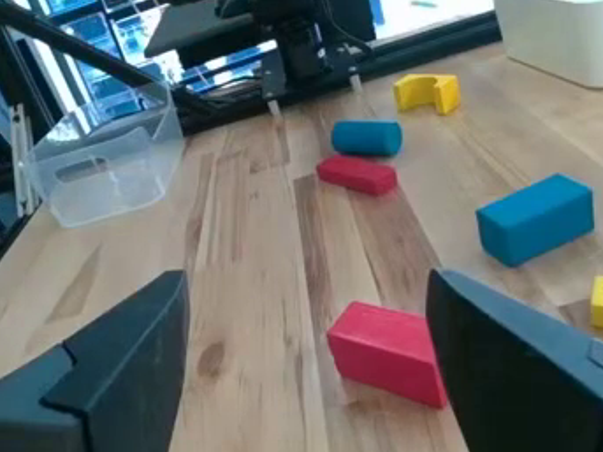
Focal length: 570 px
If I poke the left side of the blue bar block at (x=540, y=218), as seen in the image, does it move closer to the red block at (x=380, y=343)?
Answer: no
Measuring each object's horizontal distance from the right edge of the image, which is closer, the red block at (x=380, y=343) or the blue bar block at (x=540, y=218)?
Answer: the blue bar block
